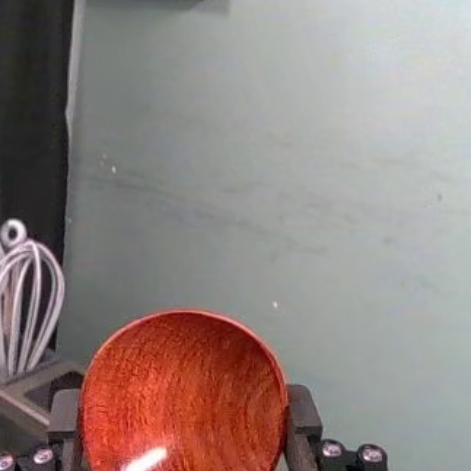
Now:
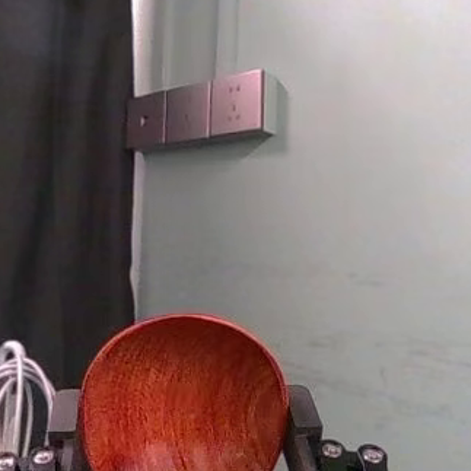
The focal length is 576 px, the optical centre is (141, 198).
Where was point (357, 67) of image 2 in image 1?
out of view
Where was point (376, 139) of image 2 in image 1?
[311, 14]
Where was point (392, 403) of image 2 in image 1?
[285, 241]
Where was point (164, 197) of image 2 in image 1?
[102, 39]
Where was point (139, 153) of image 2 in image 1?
out of view
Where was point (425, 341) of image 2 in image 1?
[319, 197]
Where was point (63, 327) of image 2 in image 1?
[1, 157]
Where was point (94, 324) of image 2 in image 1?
[30, 156]
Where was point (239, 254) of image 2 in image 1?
[172, 104]
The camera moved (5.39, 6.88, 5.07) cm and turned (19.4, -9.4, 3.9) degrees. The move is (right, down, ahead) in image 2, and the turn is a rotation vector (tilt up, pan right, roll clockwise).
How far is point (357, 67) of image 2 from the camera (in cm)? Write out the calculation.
In image 1: out of view, so can't triangulate
Estimated depth ≈ 72.5 cm
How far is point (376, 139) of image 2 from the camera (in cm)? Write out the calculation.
In image 1: (311, 14)
Lens distortion: small
Without the rotation = (311, 14) rotated by (-19.4, 9.4, -3.9) degrees = (402, 196)
Parallax in y = 196 - 139 = 57 px
Pixels from centre = 196 - 198 = -2 px
Depth = (focal length * move down - pixels from centre * move ahead) / parallax = (576 * 6.88 - (-2) * 5.07) / 57 = (3962.88 - (-10.14)) / 57 = 3973.02 / 57 = 69.7 cm
